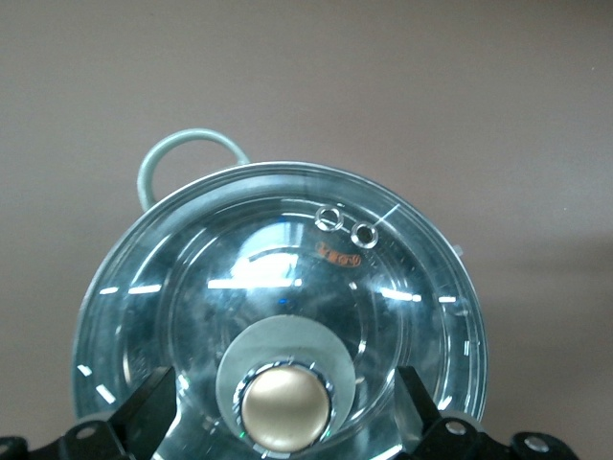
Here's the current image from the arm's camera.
in gripper frame, up/down to the tan knob at pixel (284,410) in metres? Down: 0.014 meters
